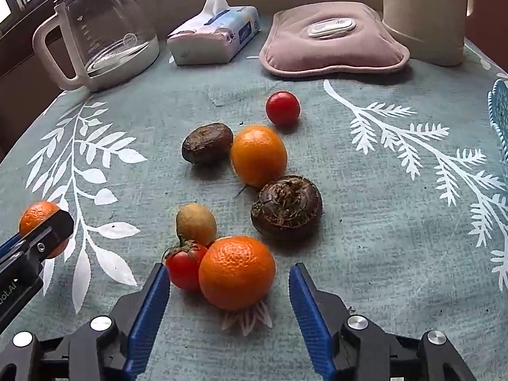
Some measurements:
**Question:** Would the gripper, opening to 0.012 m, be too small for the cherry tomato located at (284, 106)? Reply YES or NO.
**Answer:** YES.

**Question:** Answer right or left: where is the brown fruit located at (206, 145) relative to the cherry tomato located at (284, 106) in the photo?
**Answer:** left

